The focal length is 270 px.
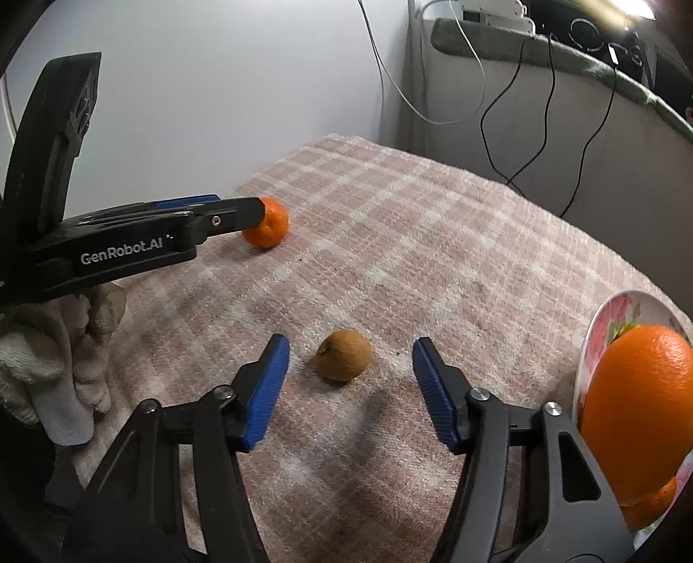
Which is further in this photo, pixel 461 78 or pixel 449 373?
pixel 461 78

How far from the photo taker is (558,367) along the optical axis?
0.115 m

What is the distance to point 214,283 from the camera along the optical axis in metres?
0.178

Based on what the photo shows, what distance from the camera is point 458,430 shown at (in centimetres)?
6.2

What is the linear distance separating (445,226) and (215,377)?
191 millimetres

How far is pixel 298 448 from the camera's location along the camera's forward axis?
0.107 metres

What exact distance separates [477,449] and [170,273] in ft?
0.772

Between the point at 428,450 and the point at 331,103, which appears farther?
the point at 331,103

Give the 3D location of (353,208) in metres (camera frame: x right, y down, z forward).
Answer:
(0.004, -0.054, 0.219)

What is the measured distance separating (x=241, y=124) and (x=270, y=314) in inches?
9.30

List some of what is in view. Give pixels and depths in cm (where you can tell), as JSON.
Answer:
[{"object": "brown kiwi", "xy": [344, 354], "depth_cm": 12.1}, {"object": "orange", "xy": [637, 411]}]

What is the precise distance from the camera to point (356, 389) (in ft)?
0.419

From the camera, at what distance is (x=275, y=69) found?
0.809 feet

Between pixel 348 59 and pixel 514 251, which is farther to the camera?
pixel 348 59

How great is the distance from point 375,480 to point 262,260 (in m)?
0.160

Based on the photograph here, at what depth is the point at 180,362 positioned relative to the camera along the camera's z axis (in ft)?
0.455

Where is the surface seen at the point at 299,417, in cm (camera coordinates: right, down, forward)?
(-2.4, 7.2, 11.8)

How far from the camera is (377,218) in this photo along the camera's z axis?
8.26 inches
